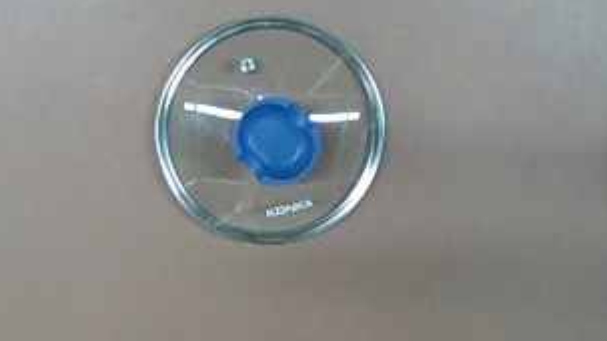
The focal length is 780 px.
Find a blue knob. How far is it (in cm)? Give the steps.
Pixel: (277, 135)
Edges: (246, 111), (307, 172)
Size in the image = √((307 - 246)² + (172 - 111)²) = 86 px
True size ≈ 6.1 cm
Distance from the camera = focal length × true size / size in the image = 780 × 6.1 / 86 = 55.3 cm
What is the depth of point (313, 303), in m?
0.621
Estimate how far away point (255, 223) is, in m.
0.609
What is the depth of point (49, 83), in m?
0.585
